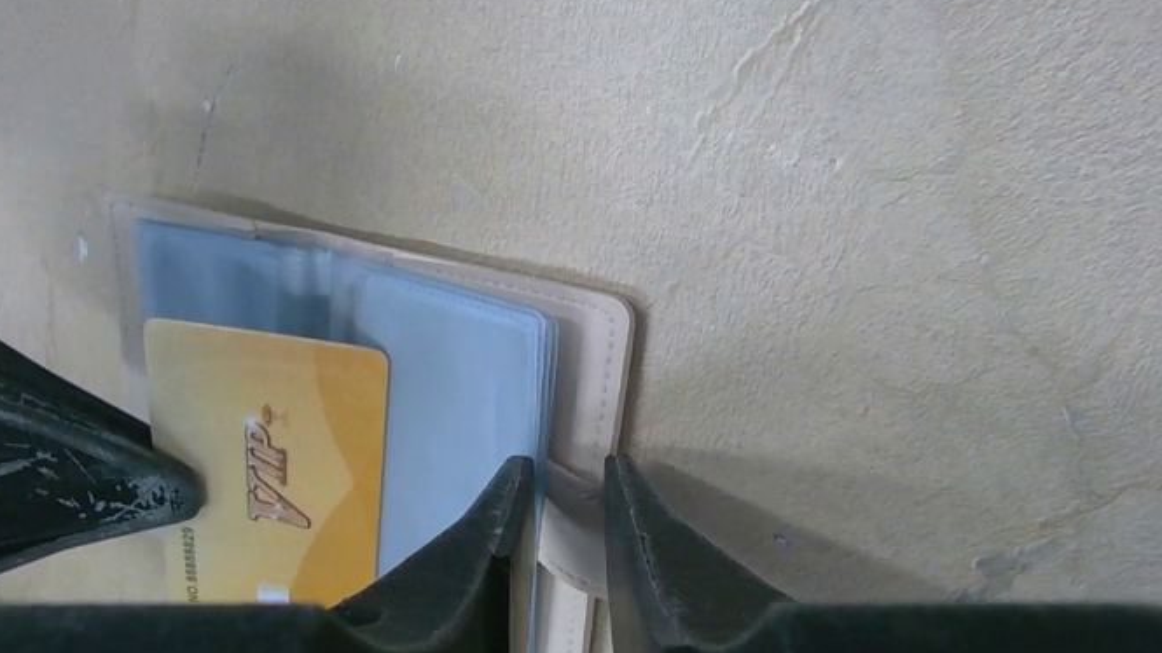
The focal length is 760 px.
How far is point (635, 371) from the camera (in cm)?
15.0
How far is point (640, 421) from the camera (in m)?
0.152
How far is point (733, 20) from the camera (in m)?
0.125
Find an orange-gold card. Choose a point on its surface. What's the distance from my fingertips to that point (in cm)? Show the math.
Where the fingertips would meet: at (568, 469), depth ≈ 15.0 cm
Orange-gold card: at (266, 400), depth ≈ 17.7 cm
Forward = object depth - fingertip depth = 17.7 - 15.0 = 2.7 cm
Right of the fingertips ≈ -7.1 cm
Down from the fingertips ≈ -1.3 cm
Total distance = √(forward² + right² + down²) = √(2.7² + (-7.1)² + (-1.3)²) = 7.7 cm
